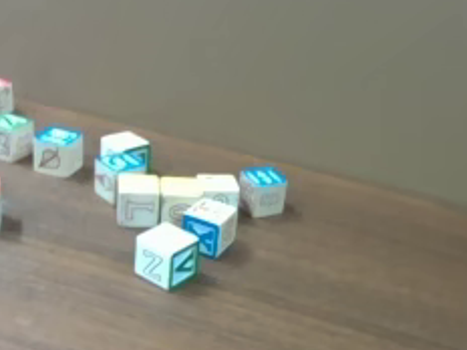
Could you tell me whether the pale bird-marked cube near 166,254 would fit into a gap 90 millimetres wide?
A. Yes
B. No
A.
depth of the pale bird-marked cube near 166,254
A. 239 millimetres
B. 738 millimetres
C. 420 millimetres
C.
